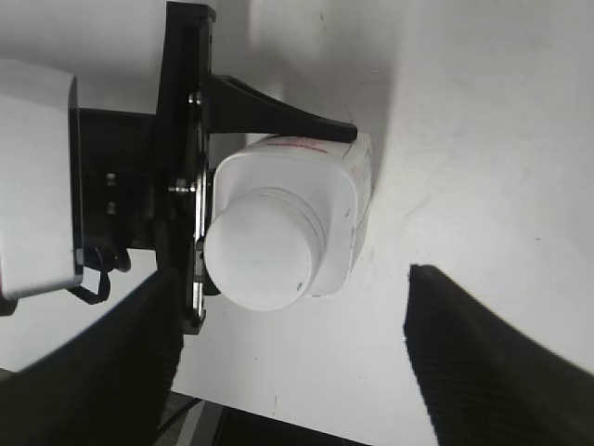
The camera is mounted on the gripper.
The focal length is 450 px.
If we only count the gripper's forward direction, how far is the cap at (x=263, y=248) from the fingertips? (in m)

0.037 m forward.

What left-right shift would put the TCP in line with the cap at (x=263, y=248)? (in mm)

10 mm left, approximately.

